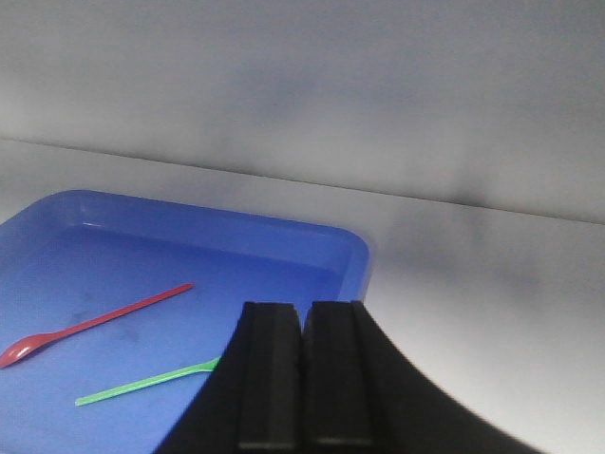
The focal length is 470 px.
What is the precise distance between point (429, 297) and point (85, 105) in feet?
1.643

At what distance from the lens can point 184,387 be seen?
0.313 meters

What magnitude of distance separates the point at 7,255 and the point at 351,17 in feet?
1.258

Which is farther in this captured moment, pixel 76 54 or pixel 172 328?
pixel 76 54

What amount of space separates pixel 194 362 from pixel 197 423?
0.272 metres

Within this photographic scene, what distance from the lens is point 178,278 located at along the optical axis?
0.403m

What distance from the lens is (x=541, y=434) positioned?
0.285 m

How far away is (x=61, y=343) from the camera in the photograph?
346mm

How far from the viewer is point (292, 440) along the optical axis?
73 millimetres

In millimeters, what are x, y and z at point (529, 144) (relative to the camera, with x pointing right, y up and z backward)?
(221, 80, -457)

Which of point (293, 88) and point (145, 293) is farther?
point (293, 88)

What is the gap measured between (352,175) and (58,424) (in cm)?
37.0

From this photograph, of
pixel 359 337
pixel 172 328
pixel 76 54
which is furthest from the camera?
pixel 76 54

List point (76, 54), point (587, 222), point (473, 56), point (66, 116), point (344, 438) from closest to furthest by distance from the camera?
point (344, 438) → point (473, 56) → point (587, 222) → point (76, 54) → point (66, 116)

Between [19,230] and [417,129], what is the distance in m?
0.395

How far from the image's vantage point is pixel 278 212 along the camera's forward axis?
498 mm

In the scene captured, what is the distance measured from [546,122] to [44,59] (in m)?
0.590

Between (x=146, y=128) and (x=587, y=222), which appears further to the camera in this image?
(x=146, y=128)

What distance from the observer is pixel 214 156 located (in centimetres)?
59.1

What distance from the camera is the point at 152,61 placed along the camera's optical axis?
54.4cm

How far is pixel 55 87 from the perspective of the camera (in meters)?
0.613

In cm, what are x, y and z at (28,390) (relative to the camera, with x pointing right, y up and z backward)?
(-17.9, -10.7, -31.2)

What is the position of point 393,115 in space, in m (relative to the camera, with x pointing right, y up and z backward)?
(0.095, 0.117, -0.486)
